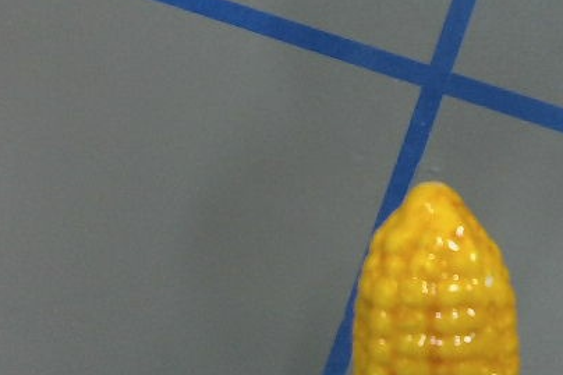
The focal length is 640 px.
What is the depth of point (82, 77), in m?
0.303
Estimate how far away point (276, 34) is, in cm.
29.2
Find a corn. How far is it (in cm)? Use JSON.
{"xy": [435, 322], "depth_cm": 13.1}
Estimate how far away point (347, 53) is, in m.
0.290
